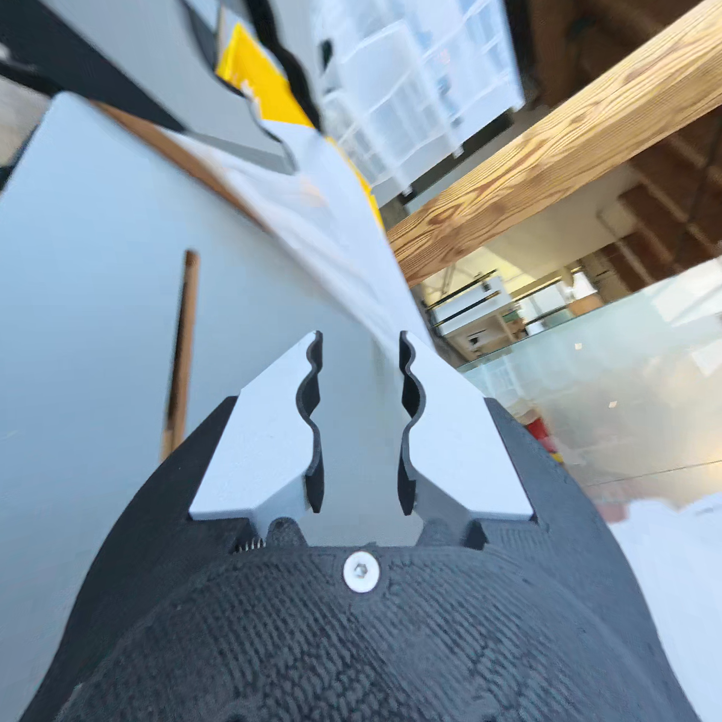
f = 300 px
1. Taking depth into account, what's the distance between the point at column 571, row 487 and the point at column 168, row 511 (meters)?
0.09 meters.
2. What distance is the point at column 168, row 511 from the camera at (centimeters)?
6 centimeters.
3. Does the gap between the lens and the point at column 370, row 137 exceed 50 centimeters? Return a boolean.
True
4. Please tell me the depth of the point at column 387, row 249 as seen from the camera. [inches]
7 inches.
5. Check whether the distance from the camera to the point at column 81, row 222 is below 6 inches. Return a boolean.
False
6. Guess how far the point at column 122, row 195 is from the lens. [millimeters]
374 millimeters.
